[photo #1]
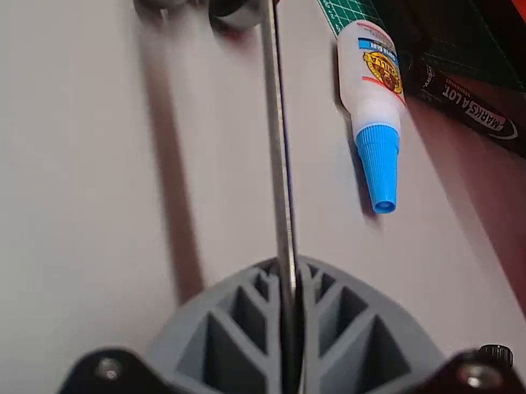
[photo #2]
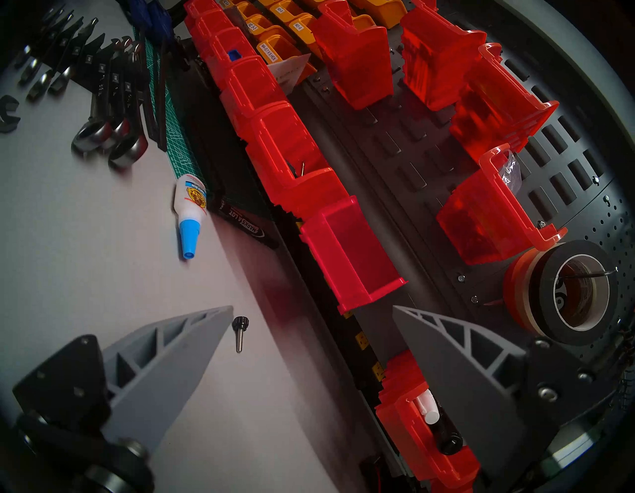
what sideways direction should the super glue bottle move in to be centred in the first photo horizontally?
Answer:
left
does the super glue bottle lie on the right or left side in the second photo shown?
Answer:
left
